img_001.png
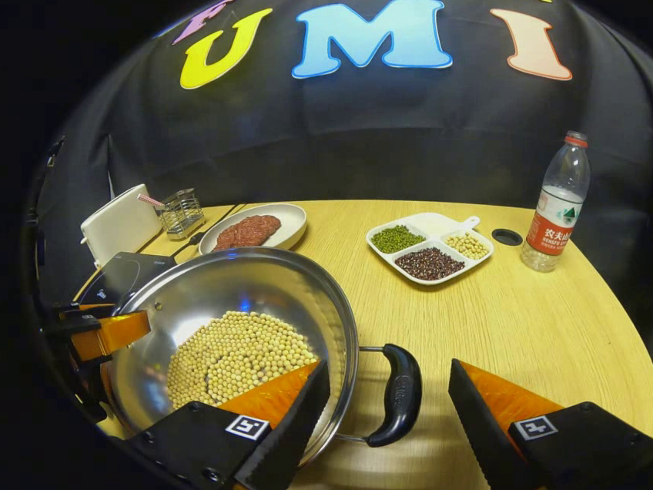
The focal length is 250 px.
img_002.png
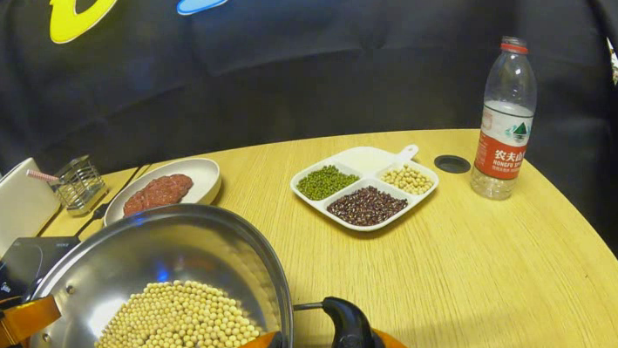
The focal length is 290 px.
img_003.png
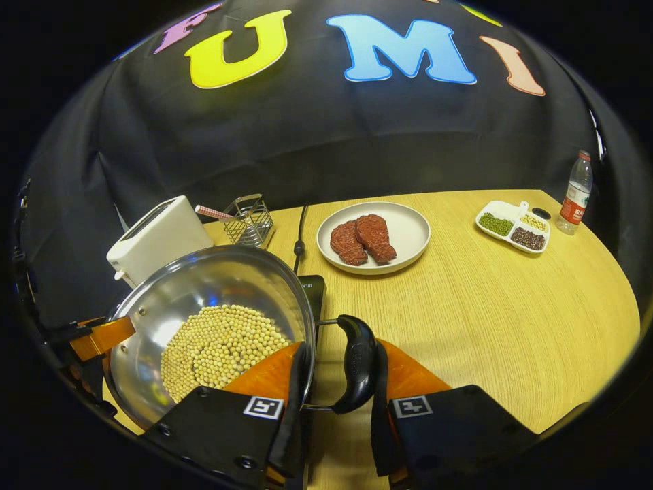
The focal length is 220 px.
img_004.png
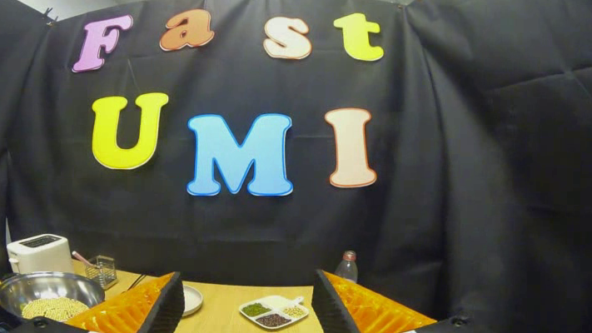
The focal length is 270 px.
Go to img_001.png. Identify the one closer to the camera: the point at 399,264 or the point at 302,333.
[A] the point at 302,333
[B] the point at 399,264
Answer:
A
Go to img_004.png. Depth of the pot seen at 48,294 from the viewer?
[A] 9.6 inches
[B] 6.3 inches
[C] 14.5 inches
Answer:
C
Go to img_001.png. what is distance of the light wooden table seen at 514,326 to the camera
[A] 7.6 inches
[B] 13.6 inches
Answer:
A
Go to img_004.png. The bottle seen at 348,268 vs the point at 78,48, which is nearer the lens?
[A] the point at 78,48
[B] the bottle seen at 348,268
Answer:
B
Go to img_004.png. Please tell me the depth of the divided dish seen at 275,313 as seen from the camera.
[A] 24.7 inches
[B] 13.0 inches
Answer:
A
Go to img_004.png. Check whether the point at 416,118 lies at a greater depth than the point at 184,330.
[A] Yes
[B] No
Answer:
A
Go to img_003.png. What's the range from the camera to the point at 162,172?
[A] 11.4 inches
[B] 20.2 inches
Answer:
B
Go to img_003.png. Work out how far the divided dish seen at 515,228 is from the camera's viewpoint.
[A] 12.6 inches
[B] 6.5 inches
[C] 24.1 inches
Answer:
A
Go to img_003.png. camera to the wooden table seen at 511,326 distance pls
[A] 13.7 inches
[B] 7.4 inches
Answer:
B
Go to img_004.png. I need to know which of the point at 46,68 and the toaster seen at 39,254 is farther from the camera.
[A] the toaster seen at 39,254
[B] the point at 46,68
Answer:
B
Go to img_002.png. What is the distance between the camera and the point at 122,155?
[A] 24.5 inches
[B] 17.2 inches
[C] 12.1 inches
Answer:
A
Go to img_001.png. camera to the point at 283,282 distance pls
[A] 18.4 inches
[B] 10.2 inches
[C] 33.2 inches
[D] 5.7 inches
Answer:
B
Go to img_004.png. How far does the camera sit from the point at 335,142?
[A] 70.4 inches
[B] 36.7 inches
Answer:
B
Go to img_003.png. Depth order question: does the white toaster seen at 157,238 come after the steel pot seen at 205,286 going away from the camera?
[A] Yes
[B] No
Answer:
A
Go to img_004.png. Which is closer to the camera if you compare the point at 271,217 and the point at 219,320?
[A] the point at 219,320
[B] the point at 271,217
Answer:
A
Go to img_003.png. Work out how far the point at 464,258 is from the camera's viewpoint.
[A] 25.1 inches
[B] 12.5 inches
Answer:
B
